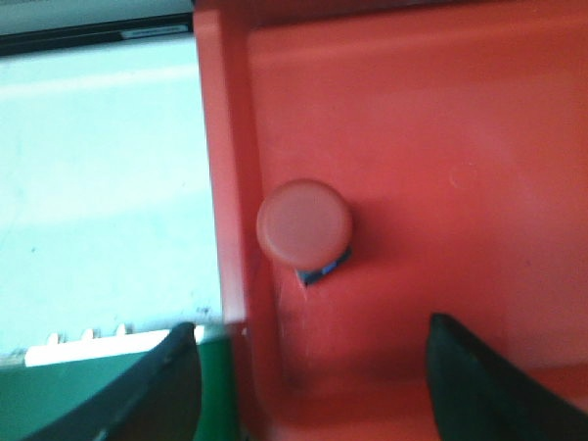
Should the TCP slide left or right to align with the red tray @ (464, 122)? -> right
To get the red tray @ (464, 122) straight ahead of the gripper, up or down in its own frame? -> up
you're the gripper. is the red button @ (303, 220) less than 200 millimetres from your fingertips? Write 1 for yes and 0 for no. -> 1
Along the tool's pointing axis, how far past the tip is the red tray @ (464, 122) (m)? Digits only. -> 0.180
